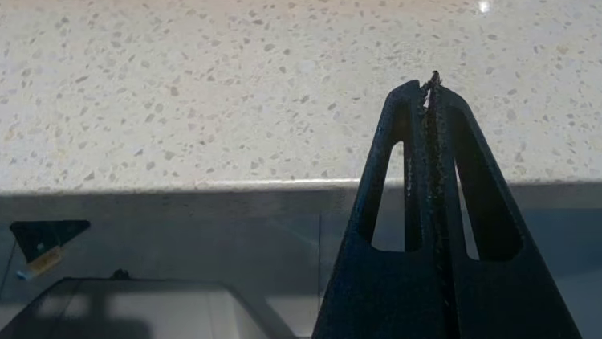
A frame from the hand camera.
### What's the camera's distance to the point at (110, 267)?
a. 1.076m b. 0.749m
a.

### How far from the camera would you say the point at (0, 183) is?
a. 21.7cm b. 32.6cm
a.

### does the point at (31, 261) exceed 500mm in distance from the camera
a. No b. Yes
b.

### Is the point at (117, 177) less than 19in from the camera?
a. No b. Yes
b.

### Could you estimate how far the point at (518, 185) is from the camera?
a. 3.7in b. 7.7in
b.

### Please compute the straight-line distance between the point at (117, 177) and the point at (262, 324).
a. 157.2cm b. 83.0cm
b.

